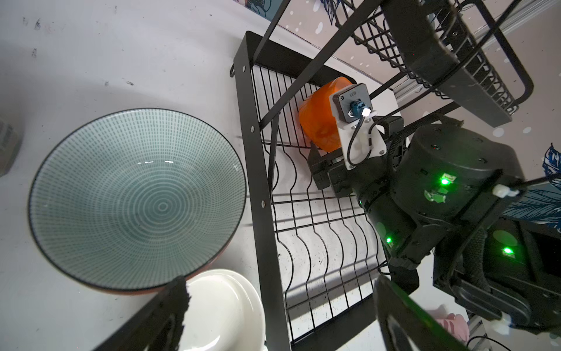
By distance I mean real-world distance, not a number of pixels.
The spot at (65, 90) and the spot at (147, 62) are 0.098 m apart.
The spot at (153, 207) and the spot at (341, 139) are 0.199 m apart.
The spot at (53, 101) and the spot at (283, 177) are 0.285 m apart.
Comparing the spot at (53, 101) with the spot at (153, 207), the object at greater depth is the spot at (53, 101).
